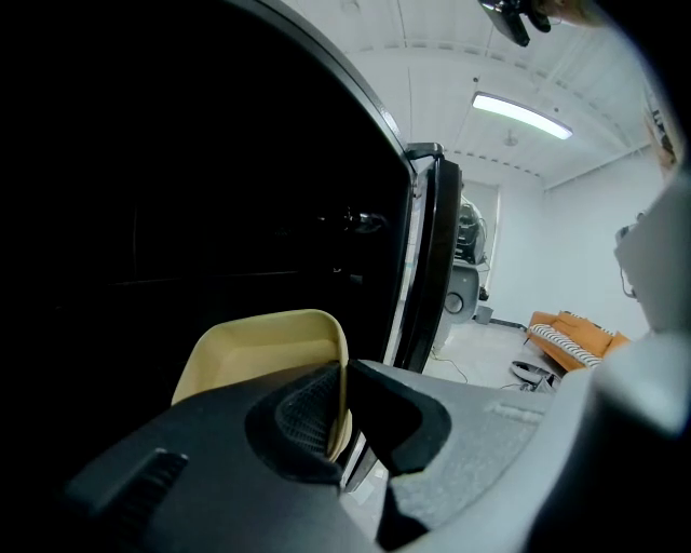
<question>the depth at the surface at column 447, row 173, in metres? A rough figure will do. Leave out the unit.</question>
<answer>0.17</answer>
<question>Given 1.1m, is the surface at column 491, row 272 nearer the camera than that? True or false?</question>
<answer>false</answer>
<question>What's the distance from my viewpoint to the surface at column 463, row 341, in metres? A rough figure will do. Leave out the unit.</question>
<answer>1.81</answer>
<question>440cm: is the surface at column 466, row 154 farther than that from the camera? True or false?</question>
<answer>false</answer>
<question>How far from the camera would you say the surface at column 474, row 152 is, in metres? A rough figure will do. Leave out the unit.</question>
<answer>1.95</answer>
